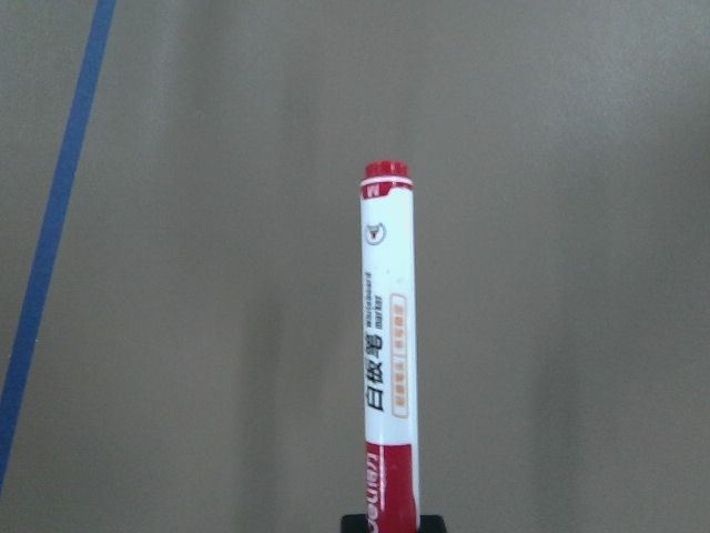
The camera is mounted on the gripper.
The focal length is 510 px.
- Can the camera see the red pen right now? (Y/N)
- Y
